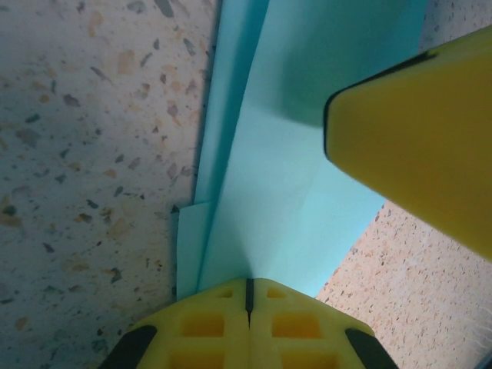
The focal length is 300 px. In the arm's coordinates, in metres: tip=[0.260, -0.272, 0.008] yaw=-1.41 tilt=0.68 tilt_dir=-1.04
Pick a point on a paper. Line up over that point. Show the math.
Paper: at (290, 214)
Spot straight below the gripper: (245, 290)
Offset right in the picture ≈ 0.018 m
Offset up in the picture ≈ 0.021 m
Picture right, in the arm's axes = (cos(yaw), sin(yaw)) = (cos(-1.41), sin(-1.41)) = (0.160, -0.987)
Picture up, in the arm's axes = (-sin(yaw), cos(yaw)) = (0.987, 0.160)
Move = offset right * picture right + offset up * picture up = 0.018 * (0.160, -0.987) + 0.021 * (0.987, 0.160) = (0.024, -0.014) m
Goal = tip + move = (0.260, -0.272) + (0.024, -0.014) = (0.284, -0.286) m
Length of the move = sqrt(0.024^2 + (-0.014)^2) = 0.028 m
Lined up before the move (within 0.02 m)? 0.028 >= 0.02, so no
